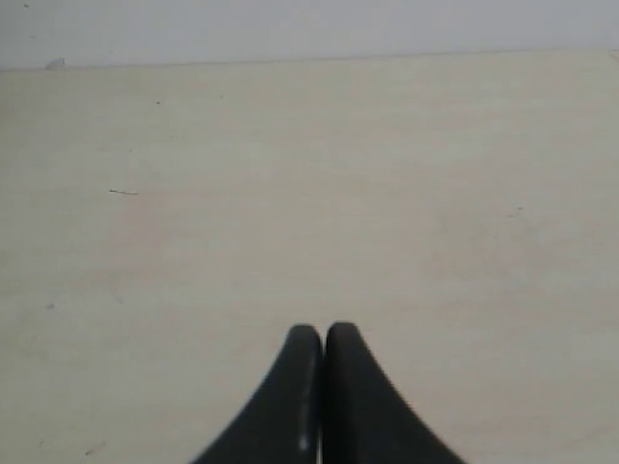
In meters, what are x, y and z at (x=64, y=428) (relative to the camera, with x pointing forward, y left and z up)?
(0.313, 0.119, -0.096)

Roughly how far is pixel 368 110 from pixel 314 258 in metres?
0.213

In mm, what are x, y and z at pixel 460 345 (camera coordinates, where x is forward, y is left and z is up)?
(341, -83, -62)

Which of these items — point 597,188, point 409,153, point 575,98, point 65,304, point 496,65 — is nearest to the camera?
point 65,304

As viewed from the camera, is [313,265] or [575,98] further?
[575,98]

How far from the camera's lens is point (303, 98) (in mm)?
591

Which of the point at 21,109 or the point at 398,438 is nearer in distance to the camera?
the point at 398,438

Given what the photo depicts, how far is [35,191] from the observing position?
1.564 ft

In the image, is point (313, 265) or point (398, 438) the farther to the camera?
point (313, 265)

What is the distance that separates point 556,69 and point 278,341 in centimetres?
44.8

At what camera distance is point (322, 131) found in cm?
53.9

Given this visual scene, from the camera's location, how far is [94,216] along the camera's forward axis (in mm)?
450

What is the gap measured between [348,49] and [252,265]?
343mm

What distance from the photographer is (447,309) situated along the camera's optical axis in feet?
1.192

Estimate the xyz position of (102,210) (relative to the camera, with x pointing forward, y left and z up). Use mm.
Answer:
(455, 150, 16)

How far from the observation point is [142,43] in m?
0.644

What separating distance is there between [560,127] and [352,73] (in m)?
0.215

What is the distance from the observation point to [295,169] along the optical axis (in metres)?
0.491

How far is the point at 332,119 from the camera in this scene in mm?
555

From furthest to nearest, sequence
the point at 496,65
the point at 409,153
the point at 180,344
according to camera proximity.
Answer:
the point at 496,65 > the point at 409,153 > the point at 180,344

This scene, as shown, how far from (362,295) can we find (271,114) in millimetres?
249

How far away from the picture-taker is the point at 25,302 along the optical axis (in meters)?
0.383

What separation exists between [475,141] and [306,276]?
216 millimetres
